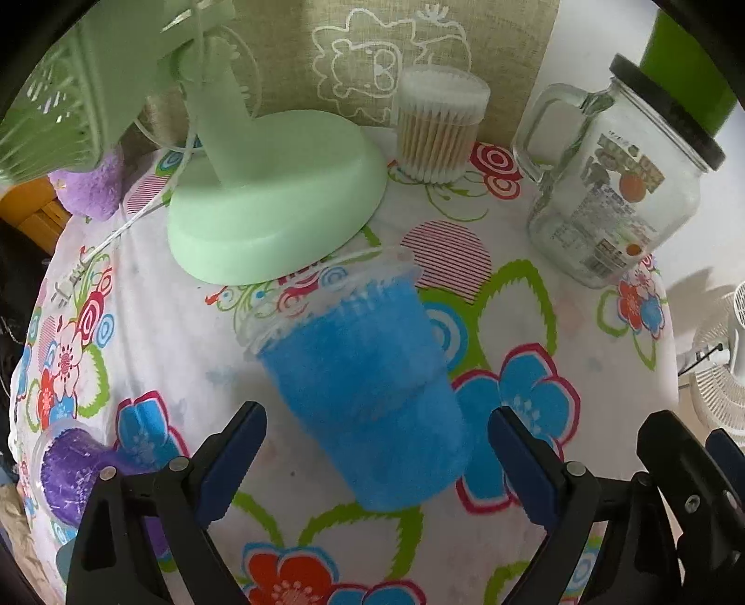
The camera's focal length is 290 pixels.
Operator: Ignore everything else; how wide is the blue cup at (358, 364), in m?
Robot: 0.052m
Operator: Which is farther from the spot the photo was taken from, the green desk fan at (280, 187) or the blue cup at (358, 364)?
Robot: The green desk fan
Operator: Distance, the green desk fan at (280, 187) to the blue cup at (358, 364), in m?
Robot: 0.132m
